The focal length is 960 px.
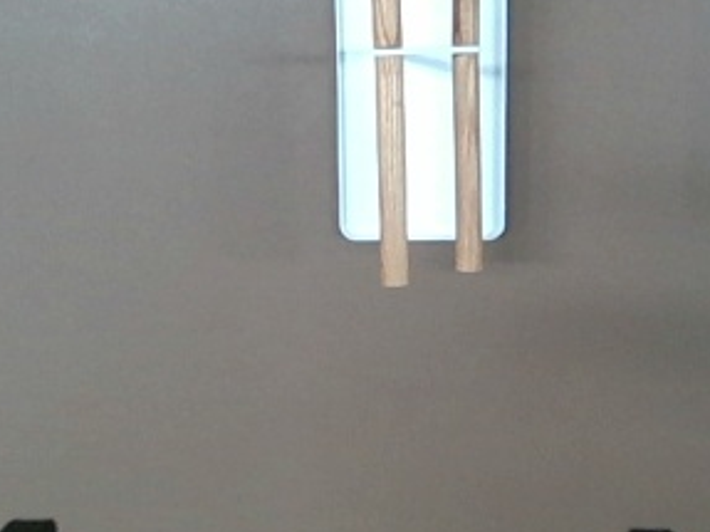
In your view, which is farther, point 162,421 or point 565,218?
point 162,421

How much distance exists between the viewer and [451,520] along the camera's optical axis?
67.0 cm

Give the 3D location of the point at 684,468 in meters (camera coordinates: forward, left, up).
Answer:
(0.648, -0.224, -0.138)

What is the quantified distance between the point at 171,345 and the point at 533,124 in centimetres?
28.2

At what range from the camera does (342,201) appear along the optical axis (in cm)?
61.0

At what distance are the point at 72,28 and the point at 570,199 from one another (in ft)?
1.108

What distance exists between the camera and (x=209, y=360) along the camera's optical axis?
0.658m

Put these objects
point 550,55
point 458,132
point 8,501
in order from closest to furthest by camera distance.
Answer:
point 458,132
point 550,55
point 8,501

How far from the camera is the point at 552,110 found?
0.603 meters

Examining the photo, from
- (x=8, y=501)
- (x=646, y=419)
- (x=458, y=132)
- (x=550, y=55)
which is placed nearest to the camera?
(x=458, y=132)

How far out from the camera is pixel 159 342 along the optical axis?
658 millimetres

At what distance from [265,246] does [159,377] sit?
11.8cm

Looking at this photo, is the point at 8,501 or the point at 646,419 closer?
the point at 646,419

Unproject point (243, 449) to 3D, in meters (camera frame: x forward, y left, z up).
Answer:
(0.670, 0.076, -0.125)

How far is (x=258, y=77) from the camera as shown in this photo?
2.013 ft

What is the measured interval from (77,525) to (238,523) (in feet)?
0.374

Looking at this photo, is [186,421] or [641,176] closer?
[641,176]

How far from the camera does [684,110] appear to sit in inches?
23.50

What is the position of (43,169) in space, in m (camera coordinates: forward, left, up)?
(0.638, 0.204, 0.064)

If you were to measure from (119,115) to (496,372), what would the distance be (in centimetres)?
30.0

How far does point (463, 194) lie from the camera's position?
52.1 cm

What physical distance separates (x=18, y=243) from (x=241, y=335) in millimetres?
160

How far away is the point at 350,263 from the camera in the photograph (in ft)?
2.085
